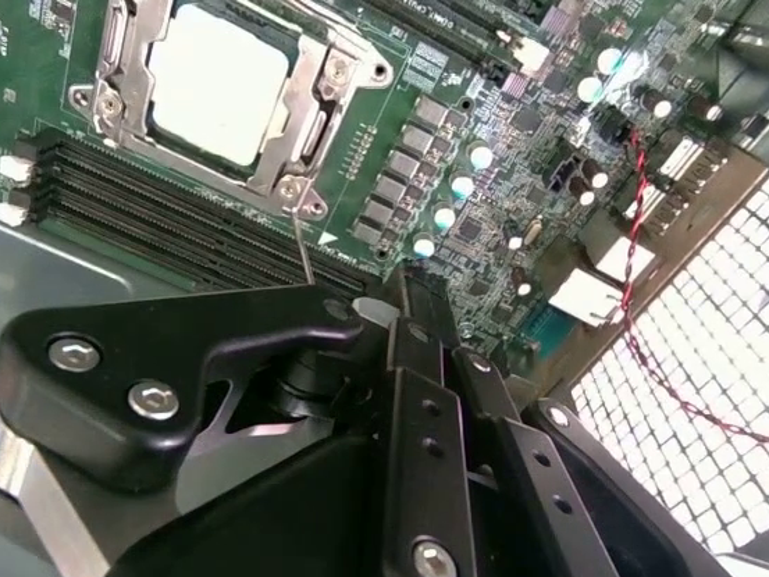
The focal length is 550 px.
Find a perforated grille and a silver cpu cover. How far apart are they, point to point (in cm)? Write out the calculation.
Perforated grille: at (730, 330), depth ~ 15.4 cm
Silver cpu cover: at (221, 91), depth ~ 18.8 cm
Offset in the image plane ~ 17.3 cm
Depth offset = 18.8 - 15.4 = 3.4 cm
Straight-line distance = sqrt(offset in the image plane**2 + depth offset**2) = sqrt(17.3**2 + 3.4**2) = 17.6 cm
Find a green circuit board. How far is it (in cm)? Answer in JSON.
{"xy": [4, 59], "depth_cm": 19.5}
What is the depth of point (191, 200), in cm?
21.7
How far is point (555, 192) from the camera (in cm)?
19.5
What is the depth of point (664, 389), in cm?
16.9
